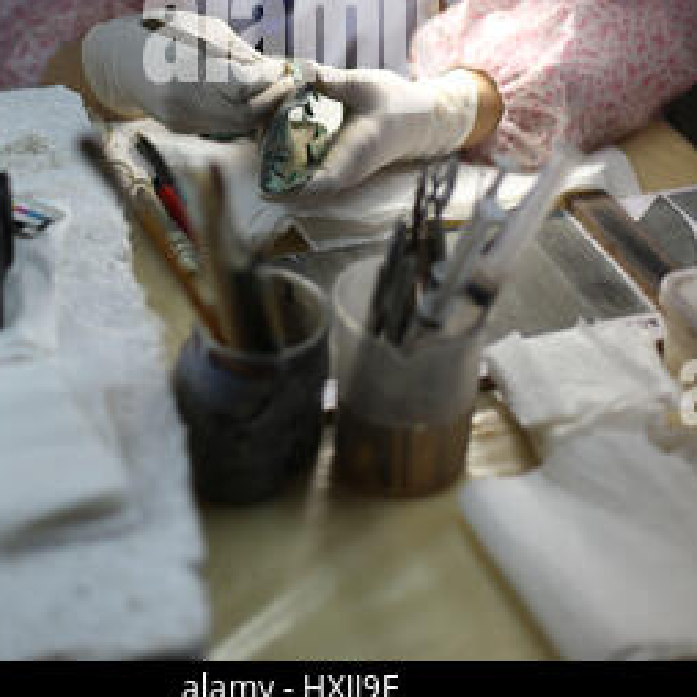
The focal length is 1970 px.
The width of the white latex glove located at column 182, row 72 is 0.08 metres.
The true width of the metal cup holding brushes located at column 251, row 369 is 0.09 metres.
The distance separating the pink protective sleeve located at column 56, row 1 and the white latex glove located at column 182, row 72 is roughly 0.25 metres.
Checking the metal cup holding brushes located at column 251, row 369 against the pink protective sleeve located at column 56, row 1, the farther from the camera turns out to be the pink protective sleeve.
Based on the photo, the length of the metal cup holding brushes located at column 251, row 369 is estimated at 0.19 metres.
